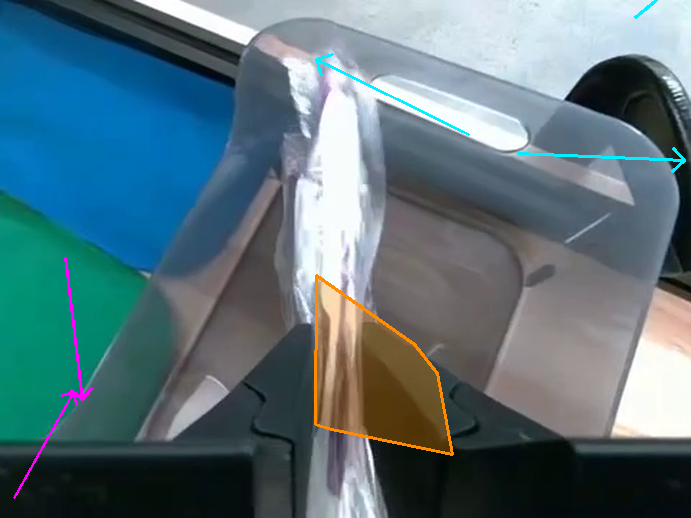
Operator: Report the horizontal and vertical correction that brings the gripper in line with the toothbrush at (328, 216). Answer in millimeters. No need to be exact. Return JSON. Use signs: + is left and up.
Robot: {"left_mm": 3, "up_mm": 25}
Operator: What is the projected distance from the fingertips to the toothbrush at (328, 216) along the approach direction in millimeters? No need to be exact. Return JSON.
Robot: {"estimate_mm": 13}
